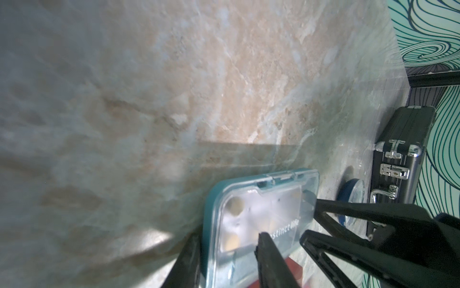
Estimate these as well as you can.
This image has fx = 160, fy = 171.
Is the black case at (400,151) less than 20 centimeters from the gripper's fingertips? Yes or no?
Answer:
no
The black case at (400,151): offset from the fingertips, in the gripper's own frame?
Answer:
right by 33.3 centimeters, down by 6.0 centimeters and forward by 20.9 centimeters
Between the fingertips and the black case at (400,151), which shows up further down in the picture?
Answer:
the fingertips
